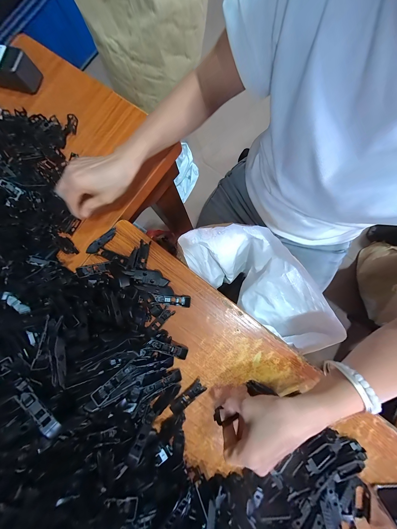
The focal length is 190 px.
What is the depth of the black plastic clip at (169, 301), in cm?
33.2
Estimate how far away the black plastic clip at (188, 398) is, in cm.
31.4
